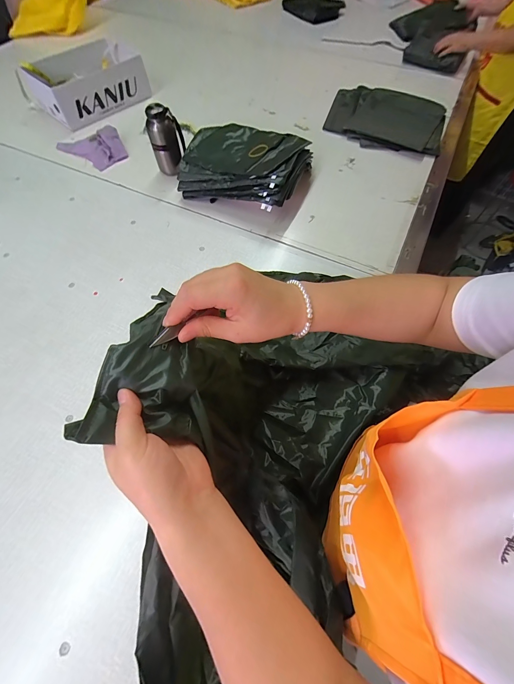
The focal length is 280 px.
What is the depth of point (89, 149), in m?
0.903
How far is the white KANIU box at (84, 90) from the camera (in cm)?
102.9
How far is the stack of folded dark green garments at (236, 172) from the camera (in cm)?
82.1
